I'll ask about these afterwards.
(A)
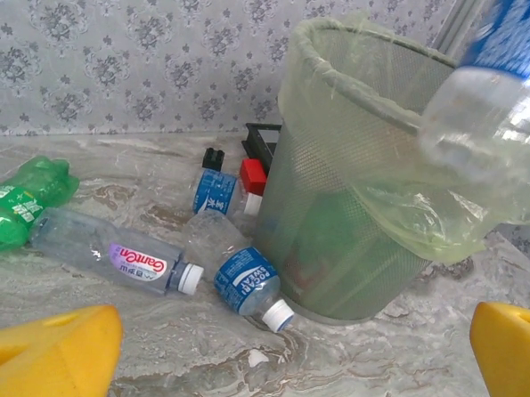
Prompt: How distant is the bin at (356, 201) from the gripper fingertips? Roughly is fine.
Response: 215 mm

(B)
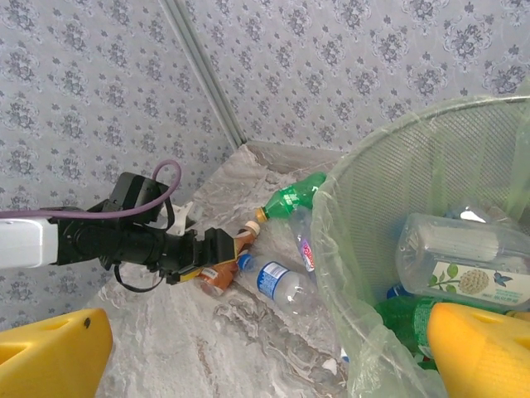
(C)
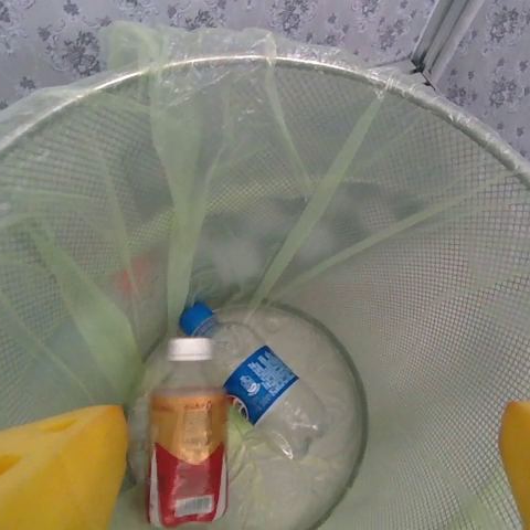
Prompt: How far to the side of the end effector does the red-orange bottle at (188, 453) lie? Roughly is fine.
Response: Left by 82 mm

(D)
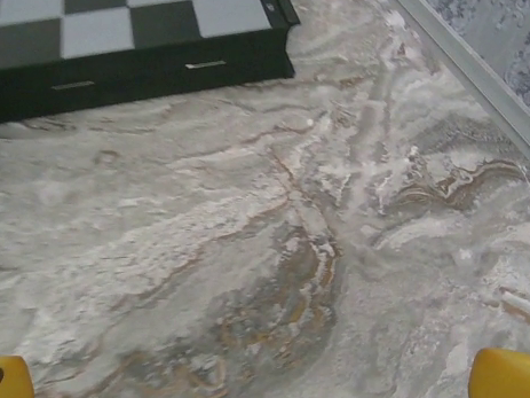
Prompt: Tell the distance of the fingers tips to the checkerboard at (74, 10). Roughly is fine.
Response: 259 mm

